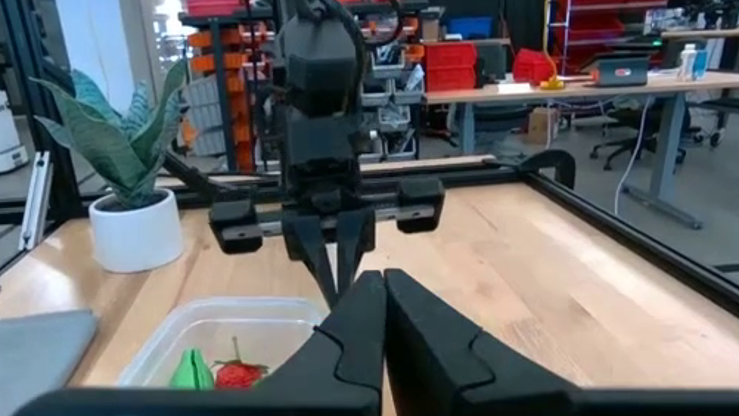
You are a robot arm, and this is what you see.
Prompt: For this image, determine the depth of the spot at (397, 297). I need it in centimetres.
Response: 8.8 cm

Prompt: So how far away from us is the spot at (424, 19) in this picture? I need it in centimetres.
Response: 235.3 cm

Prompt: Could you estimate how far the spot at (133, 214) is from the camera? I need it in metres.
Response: 0.507 m

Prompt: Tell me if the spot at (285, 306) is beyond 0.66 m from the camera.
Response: No

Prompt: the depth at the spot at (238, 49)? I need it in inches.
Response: 96.0 in

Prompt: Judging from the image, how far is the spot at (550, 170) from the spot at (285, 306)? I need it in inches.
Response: 23.0 in

